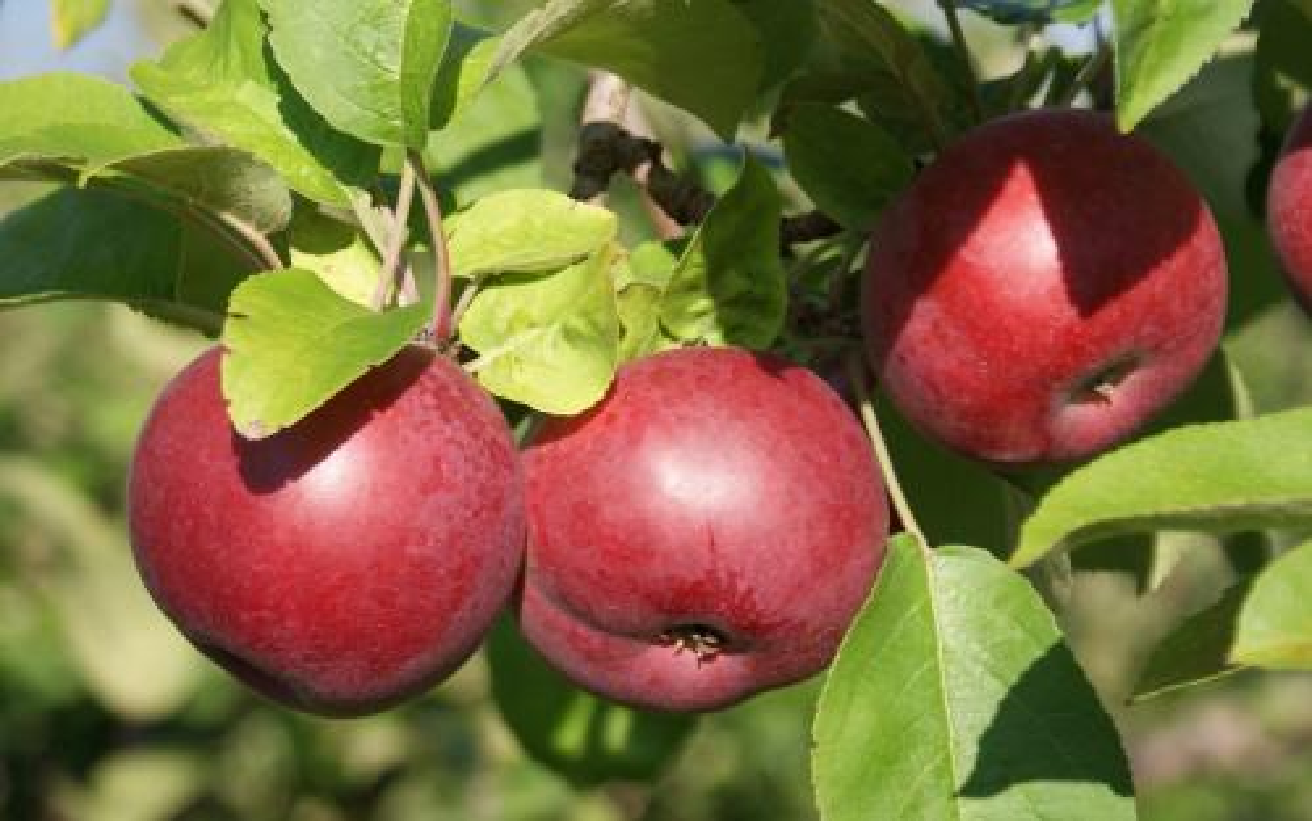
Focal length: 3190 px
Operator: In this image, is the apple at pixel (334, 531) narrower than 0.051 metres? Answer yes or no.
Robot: no
